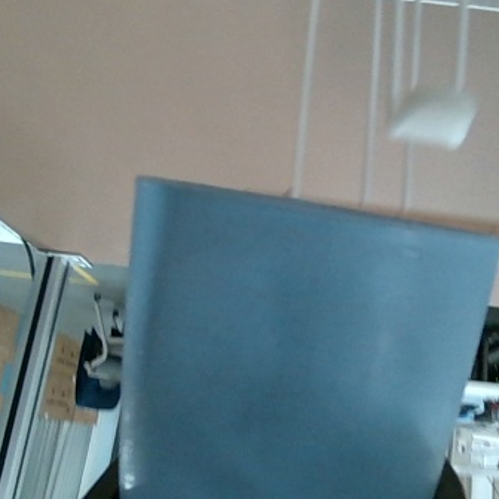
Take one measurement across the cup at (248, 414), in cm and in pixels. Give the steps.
True size ≈ 6.2 cm
Endpoints: (122, 399), (450, 440)
Size in pixels = √((450 − 122)² + (440 − 399)²) = 331 px
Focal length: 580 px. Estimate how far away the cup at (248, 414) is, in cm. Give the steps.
Distance = focal length × true size / size in pixels = 580 × 6.2 / 331 = 10.9 cm
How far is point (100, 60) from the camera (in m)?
0.399
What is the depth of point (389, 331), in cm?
9.7
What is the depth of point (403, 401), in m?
0.103
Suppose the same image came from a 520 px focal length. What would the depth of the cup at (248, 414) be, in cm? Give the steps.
Distance = focal length × true size / size in pixels = 520 × 6.2 / 331 = 9.7 cm
